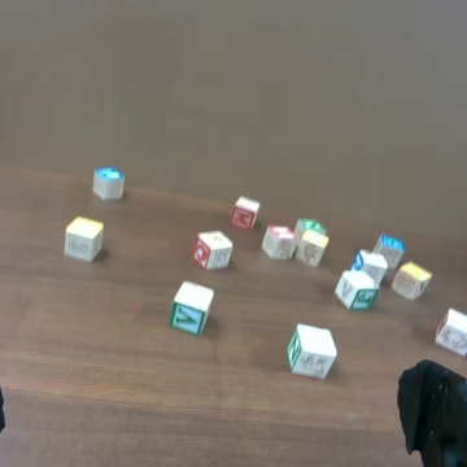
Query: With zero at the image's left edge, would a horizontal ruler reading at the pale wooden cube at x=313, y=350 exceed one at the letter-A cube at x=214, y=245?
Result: Yes
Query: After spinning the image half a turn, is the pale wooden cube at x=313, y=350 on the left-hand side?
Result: Yes
